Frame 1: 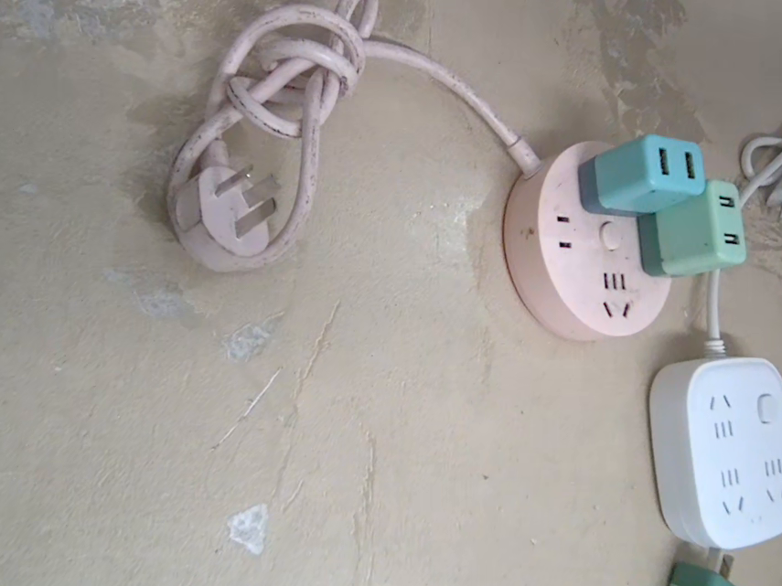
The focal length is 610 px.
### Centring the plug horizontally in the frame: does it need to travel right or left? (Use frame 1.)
Right

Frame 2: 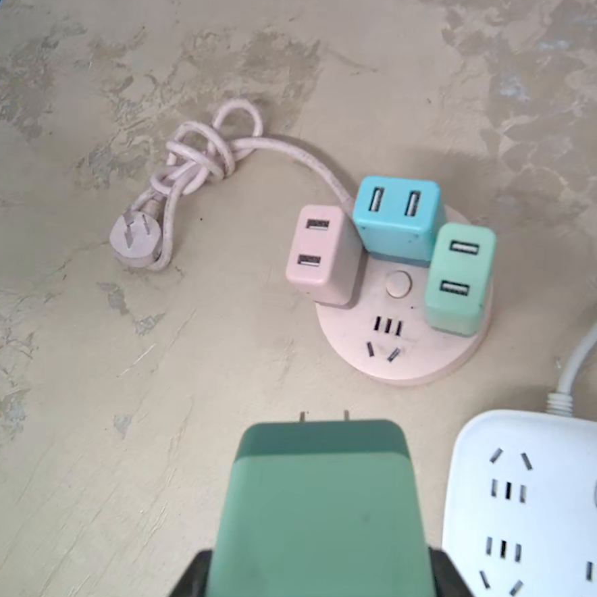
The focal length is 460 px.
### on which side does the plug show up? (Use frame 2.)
Right

